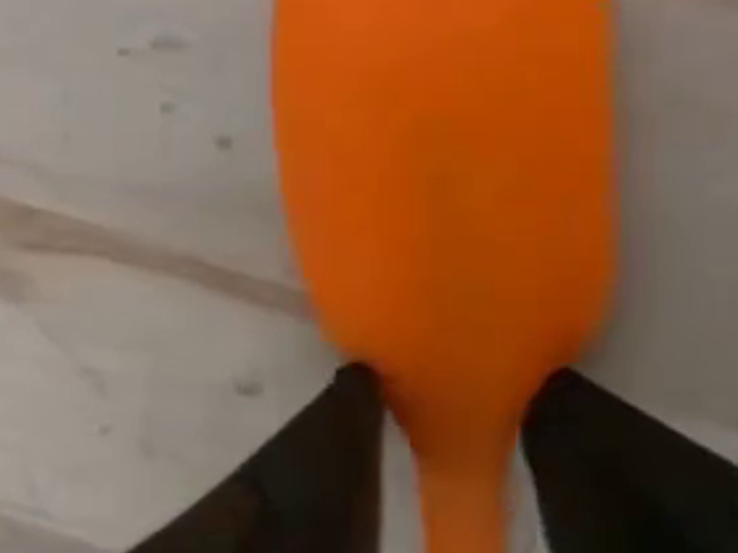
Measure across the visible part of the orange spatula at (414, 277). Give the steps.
True size ≈ 3.7 cm
Edge pixels: (306, 280), (615, 273)
Size in the image = sqrt((615 - 306)^2 + (280 - 273)^2) = 309 px
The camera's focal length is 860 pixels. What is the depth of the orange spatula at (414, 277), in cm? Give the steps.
Distance = focal length * true size / size in the image = 860 * 3.7 / 309 = 10.3 cm
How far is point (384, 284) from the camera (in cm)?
10.3
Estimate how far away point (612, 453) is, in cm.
7.9
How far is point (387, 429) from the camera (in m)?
0.110
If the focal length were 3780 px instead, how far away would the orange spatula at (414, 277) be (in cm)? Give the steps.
Distance = focal length * true size / size in the image = 3780 * 3.7 / 309 = 45.3 cm
